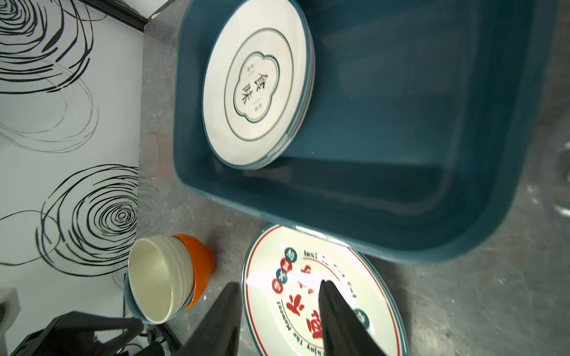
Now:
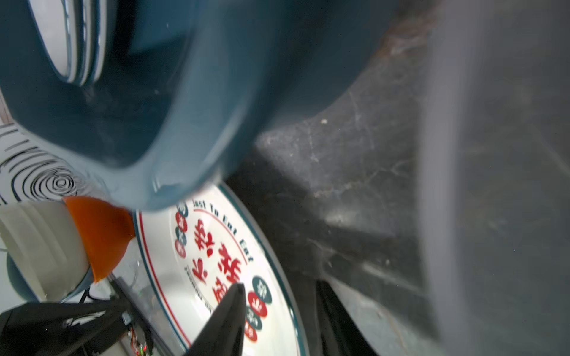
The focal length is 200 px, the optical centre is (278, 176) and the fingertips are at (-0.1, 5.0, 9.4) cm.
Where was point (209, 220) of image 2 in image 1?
[318, 267]
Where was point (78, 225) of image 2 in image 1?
[192, 258]
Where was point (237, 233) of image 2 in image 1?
[345, 277]
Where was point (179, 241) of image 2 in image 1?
[278, 280]
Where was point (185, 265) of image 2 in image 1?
[278, 300]
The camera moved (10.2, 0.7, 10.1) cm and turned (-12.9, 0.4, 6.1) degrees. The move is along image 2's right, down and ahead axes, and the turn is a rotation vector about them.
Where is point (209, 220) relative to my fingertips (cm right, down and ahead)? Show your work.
In image 1: (318, 267)
Lens distortion: small
With the camera's turn undone = (318, 267) rotated by (12.9, -0.4, -6.1) degrees = (320, 213)
Parallax in x = 320 - 209 = 111 px
Pixels from centre = 320 - 278 = 42 px
Depth = (focal length * move right - pixels from centre * move ahead) / parallax = (200 * 10.2 - 42 * 10.1) / 111 = (2040 - 424.2) / 111 = 1615.8 / 111 = 14.6 cm
Right of the camera: about -5.0 cm
Down from the camera: about 3.0 cm
Offset = (right, down, depth) - fingertips = (-5.0, 3.0, 14.6) - (-0.1, 5.0, 9.4) = (-4.9, -2.0, 5.2) cm
Would the fingertips close on that exact spot? no
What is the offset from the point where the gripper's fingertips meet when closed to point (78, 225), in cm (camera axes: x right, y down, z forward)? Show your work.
In image 1: (192, 258)
Lens distortion: small
With the camera's turn undone = (192, 258) rotated by (12.9, -0.4, -6.1) degrees = (202, 217)
Parallax in x = 202 - 78 = 124 px
Pixels from centre = 202 - 278 = -76 px
Depth = (focal length * move right - pixels from centre * move ahead) / parallax = (200 * 10.2 - (-76) * 10.1) / 124 = (2040 - (-767.6)) / 124 = 2807.6 / 124 = 22.6 cm
Right of the camera: about -22.7 cm
Down from the camera: about 5.2 cm
Offset = (right, down, depth) - fingertips = (-22.7, 5.2, 22.6) - (-0.1, 5.0, 9.4) = (-22.6, 0.2, 13.2) cm
Would the fingertips close on that exact spot? no
